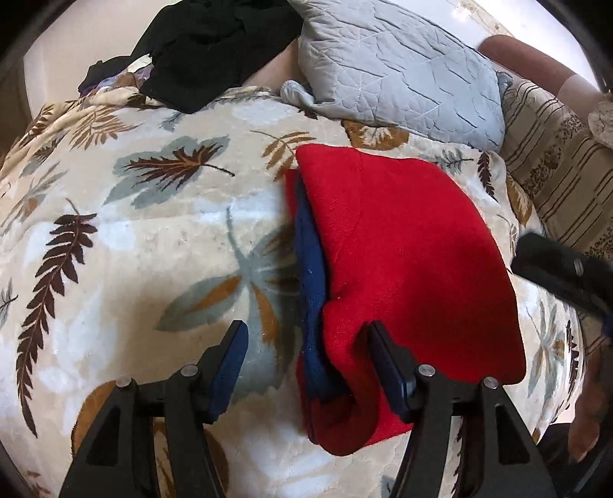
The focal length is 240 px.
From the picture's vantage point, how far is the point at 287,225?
0.664 ft

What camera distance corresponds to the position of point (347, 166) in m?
0.191

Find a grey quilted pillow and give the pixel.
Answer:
[395, 65]

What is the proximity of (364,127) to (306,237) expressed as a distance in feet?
0.953

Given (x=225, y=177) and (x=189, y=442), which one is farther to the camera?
(x=225, y=177)

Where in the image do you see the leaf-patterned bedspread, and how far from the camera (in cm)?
(134, 238), 16.1 cm

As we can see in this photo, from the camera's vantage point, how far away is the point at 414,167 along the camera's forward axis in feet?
0.761

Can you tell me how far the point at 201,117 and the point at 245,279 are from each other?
0.944 ft

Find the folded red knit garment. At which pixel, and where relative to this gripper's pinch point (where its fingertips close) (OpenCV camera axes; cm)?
(399, 268), offset (5.9, -3.2, 1.1)

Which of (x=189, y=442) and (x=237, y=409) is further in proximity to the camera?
(x=237, y=409)

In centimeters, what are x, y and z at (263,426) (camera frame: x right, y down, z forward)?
(-2.5, 9.7, 11.5)

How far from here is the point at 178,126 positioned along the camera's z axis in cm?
26.3

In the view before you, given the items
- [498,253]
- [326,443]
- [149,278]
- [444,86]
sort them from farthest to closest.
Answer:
1. [444,86]
2. [498,253]
3. [149,278]
4. [326,443]

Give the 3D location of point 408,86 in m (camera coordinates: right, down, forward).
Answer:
(0.183, -0.316, 0.301)

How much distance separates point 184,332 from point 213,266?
5.4 cm

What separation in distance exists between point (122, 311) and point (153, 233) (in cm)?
7.1

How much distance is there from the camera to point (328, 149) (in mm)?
204

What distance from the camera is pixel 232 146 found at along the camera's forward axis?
25.6 cm

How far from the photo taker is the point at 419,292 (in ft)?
0.444

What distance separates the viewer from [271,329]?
152mm
